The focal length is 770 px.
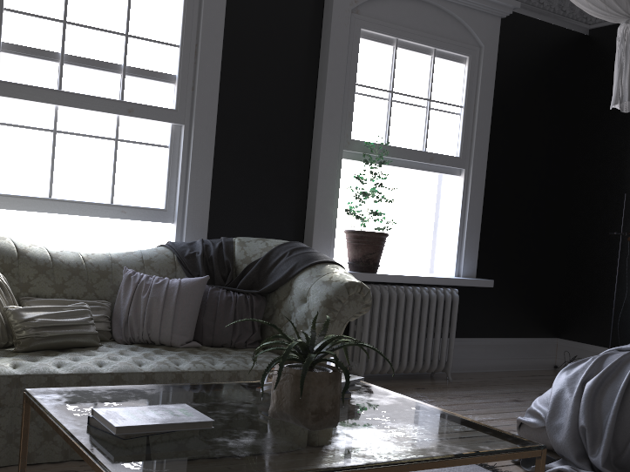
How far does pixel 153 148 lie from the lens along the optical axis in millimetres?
5568

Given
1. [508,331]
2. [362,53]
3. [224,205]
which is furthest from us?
[508,331]

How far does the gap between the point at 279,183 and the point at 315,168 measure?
0.32 m

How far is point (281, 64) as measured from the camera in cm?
614

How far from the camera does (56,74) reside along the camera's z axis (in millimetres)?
5115

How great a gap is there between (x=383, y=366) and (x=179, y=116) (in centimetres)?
264

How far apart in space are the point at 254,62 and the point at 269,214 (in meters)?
1.18

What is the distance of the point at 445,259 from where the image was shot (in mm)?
7370

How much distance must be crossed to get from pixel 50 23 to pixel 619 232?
18.0 ft

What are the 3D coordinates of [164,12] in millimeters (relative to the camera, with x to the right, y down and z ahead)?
(-1069, -1581, 5507)

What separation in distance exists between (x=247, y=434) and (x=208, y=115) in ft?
12.1

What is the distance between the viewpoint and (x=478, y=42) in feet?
23.4

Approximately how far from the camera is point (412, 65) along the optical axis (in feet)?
22.2

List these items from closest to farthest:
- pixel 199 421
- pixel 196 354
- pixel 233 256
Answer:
1. pixel 199 421
2. pixel 196 354
3. pixel 233 256

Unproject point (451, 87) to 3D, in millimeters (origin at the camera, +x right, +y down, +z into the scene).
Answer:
(1222, -1327, 7014)

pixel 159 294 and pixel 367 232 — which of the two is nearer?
pixel 159 294

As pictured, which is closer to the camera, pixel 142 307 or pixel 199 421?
pixel 199 421

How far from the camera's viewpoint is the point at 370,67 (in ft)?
21.4

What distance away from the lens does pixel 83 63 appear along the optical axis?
5.21m

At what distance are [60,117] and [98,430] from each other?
11.3 ft

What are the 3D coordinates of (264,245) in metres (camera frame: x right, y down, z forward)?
(-0.34, 0.06, 5.12)

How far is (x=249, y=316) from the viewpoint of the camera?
4.80m

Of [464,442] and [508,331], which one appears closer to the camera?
[464,442]
